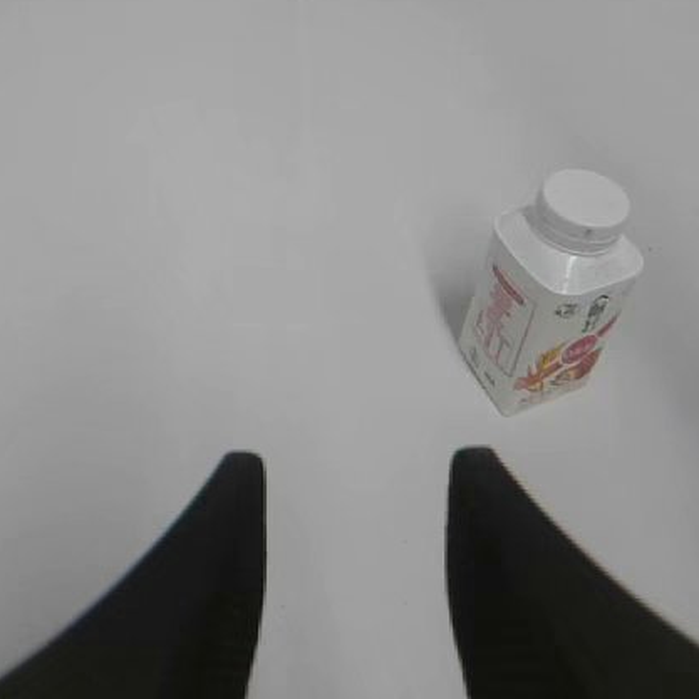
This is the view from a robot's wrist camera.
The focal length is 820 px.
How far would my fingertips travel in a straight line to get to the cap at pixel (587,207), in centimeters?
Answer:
The fingertips are 26.0 centimeters from the cap at pixel (587,207).
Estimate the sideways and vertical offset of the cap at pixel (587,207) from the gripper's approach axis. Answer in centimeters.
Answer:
To center the cap at pixel (587,207) on the tool axis, the gripper moves 10.1 centimeters to the right and 2.5 centimeters down.
